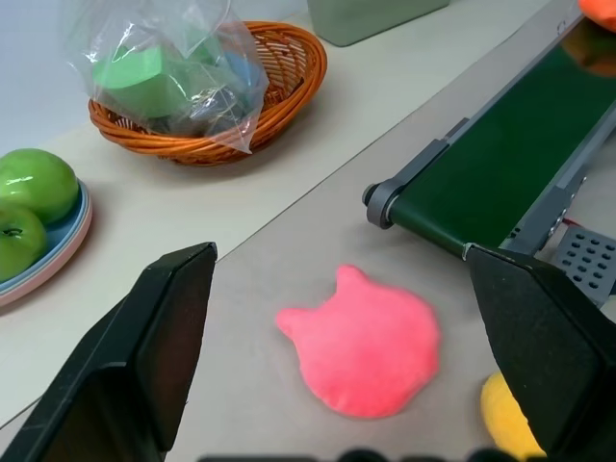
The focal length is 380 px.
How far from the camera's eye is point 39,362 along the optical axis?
11.55 inches

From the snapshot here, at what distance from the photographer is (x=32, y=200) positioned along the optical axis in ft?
1.123

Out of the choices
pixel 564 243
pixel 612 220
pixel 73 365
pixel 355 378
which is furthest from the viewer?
pixel 612 220

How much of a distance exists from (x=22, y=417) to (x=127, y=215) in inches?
7.81

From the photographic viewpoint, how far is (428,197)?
0.895ft

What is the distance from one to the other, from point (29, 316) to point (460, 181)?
374 millimetres

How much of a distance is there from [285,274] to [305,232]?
49 millimetres

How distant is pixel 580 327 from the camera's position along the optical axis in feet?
0.205

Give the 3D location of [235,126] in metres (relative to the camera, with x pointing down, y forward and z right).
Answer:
(-0.099, 0.354, -0.068)

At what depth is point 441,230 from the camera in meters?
0.253

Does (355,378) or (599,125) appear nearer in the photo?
(355,378)

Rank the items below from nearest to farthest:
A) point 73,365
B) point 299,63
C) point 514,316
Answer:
point 73,365
point 514,316
point 299,63

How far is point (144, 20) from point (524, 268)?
0.390 meters

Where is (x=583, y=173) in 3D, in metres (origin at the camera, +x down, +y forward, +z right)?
(-0.043, 0.272, 0.201)

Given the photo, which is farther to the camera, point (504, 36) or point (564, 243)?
point (504, 36)

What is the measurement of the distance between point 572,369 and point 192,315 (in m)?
0.073

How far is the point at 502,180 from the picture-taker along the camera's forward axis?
10.78 inches

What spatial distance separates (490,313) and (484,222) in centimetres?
17.8

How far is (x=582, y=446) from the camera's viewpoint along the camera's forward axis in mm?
64

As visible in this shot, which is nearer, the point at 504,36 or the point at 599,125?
the point at 599,125

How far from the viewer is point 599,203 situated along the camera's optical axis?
322mm

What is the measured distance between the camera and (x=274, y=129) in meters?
0.378

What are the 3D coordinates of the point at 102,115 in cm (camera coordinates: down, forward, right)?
(-12.4, 39.9, -21.8)
